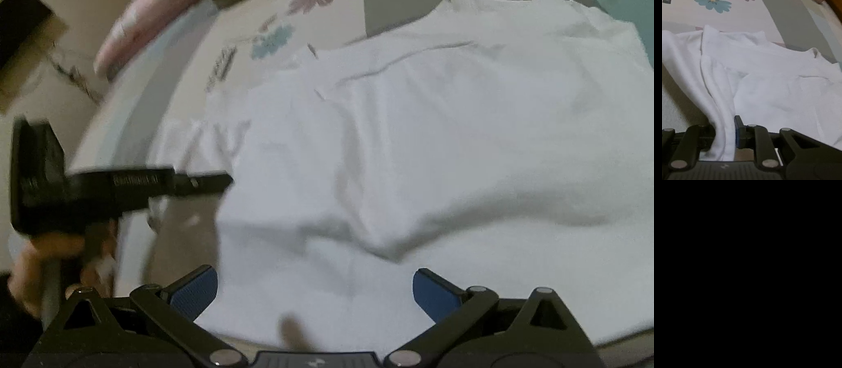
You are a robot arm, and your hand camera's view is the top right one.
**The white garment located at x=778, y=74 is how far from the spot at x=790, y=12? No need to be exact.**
The distance from the spot at x=790, y=12 to the white garment located at x=778, y=74 is 27 centimetres.

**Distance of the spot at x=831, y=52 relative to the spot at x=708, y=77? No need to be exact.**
A straight line from the spot at x=708, y=77 to the spot at x=831, y=52 would be 43 centimetres long.

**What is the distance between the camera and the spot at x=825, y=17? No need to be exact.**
The camera is separated from the spot at x=825, y=17 by 63 centimetres.

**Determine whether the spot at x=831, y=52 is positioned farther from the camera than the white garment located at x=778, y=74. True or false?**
True

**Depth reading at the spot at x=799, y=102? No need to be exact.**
In camera coordinates, the spot at x=799, y=102 has a depth of 22 centimetres.

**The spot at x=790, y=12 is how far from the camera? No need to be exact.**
From the viewpoint of this photo, the spot at x=790, y=12 is 39 centimetres away.

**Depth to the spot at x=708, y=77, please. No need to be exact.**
Along the camera's viewing axis, the spot at x=708, y=77 is 14 centimetres out.

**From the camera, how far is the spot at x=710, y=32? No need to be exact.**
The spot at x=710, y=32 has a depth from the camera of 18 centimetres.

